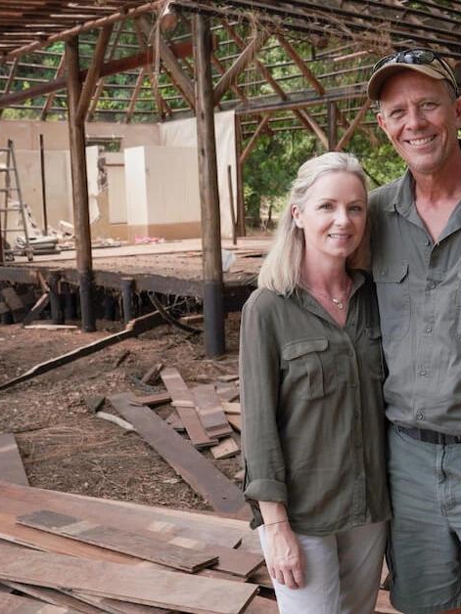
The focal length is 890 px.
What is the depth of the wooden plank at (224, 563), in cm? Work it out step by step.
Opposite edges: (190, 547), (263, 566)
Actual size ≈ 31.6 cm
Size in the image = √((263 - 190)² + (566 - 547)²) = 75 px
Distance from the camera = focal length · actual size / size in the image = 890 · 31.6 / 75 = 375.0 cm
